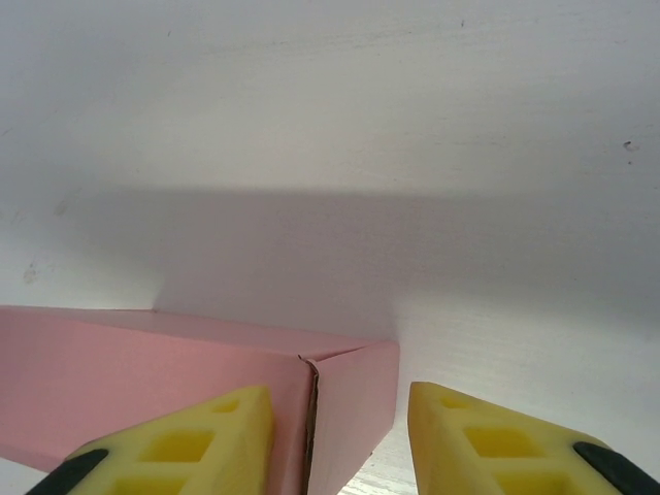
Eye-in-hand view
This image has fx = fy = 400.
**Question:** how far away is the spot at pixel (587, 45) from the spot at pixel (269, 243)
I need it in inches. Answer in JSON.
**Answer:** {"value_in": 6.9}

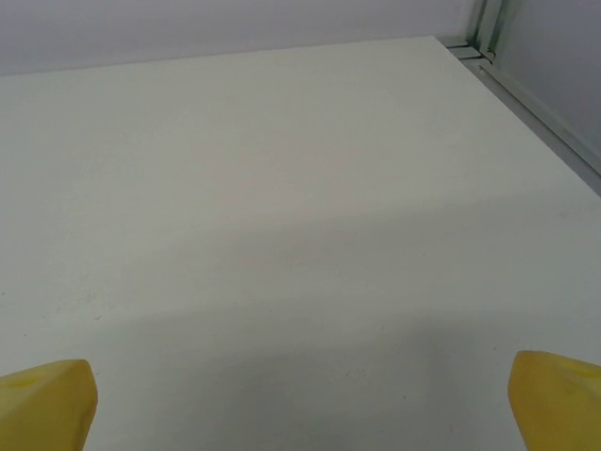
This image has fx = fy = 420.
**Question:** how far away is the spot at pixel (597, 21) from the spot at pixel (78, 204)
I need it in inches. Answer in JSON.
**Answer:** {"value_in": 15.3}

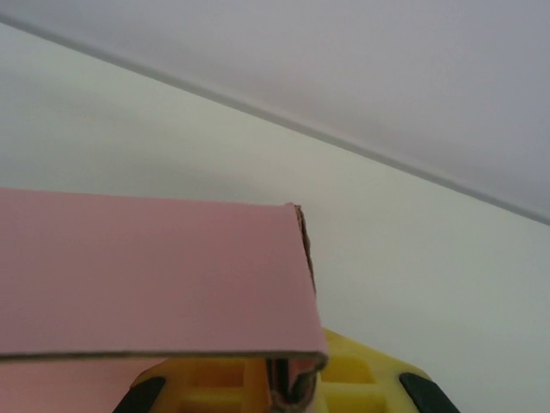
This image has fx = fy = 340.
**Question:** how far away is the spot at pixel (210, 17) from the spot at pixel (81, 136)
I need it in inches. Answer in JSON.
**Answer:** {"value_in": 7.5}

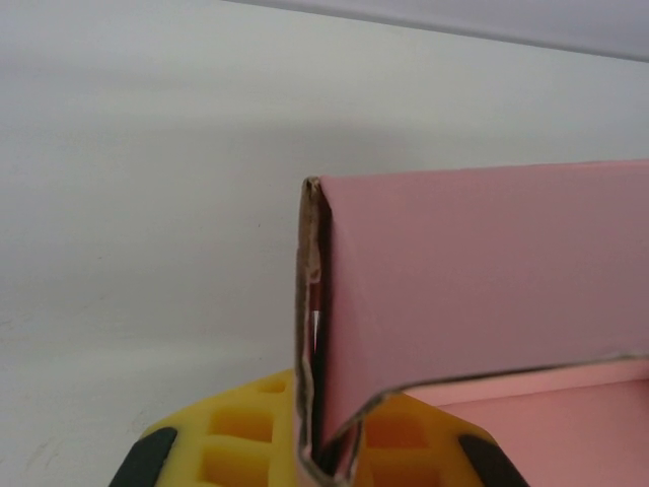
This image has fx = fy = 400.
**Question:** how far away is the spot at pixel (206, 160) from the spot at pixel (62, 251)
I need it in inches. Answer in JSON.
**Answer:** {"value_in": 4.6}

